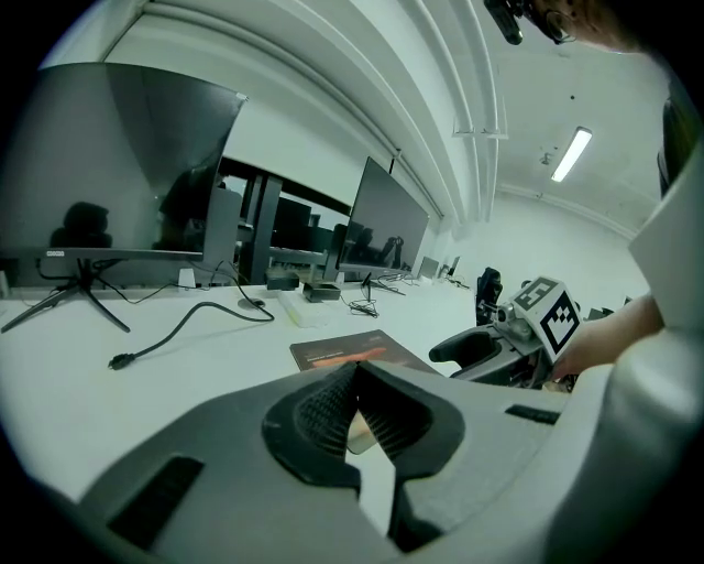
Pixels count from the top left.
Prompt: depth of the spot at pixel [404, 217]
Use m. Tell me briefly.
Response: Around 0.696 m.

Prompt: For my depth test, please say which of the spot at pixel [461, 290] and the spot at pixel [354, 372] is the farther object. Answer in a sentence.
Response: The spot at pixel [461, 290] is further away.

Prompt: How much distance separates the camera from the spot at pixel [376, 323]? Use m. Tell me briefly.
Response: Approximately 0.459 m.

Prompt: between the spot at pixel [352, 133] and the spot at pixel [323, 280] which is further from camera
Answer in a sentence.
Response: The spot at pixel [352, 133] is further.

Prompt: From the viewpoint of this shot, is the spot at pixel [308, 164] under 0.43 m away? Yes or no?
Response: no

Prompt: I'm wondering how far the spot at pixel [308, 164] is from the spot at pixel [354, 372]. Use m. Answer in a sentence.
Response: I get 0.921 m.

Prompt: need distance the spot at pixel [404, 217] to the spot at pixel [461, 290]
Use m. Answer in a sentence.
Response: That's roughly 1.696 m.

